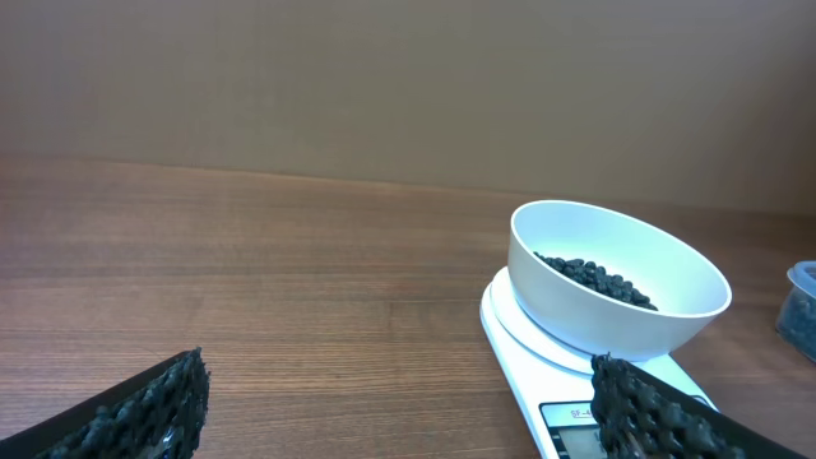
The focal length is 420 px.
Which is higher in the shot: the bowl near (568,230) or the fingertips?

the bowl near (568,230)

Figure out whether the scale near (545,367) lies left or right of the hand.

right

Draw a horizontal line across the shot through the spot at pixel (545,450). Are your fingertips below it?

no

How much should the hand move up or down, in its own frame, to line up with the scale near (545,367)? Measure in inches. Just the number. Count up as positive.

-6.3

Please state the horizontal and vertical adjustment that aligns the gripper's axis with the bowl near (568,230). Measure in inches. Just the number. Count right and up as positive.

[6.1, -4.2]

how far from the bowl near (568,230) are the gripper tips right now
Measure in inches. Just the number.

13.8

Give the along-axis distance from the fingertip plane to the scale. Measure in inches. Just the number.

6.5

